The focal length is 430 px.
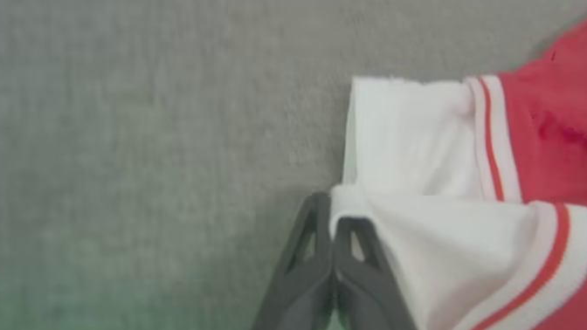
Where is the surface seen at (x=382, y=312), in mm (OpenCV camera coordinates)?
(14, 24, 71)

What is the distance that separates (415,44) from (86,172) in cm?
12.3

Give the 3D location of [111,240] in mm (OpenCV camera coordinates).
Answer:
(-40, 17, 101)

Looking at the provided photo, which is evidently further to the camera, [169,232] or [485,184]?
[485,184]

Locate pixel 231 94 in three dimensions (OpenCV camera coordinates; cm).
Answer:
(-1.8, -2.0, 12.6)

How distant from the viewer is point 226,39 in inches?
5.23

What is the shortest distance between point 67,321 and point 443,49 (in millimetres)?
154

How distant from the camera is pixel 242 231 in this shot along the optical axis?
112 mm

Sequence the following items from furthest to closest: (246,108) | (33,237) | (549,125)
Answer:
1. (549,125)
2. (246,108)
3. (33,237)

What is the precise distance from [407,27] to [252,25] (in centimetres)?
6.7

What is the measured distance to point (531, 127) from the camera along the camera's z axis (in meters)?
0.15

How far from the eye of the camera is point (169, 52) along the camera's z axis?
0.12 meters

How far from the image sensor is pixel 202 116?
12.0 centimetres

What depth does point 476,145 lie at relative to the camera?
0.14 m

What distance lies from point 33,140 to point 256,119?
54 mm

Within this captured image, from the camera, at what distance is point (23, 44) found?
0.11 metres

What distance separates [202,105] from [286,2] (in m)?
0.05

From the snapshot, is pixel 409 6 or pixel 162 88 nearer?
pixel 162 88

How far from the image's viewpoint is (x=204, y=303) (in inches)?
4.09

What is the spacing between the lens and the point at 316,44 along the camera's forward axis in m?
0.14

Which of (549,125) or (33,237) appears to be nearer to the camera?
(33,237)

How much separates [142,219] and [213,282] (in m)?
0.02

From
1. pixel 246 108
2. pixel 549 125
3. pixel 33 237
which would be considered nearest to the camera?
pixel 33 237
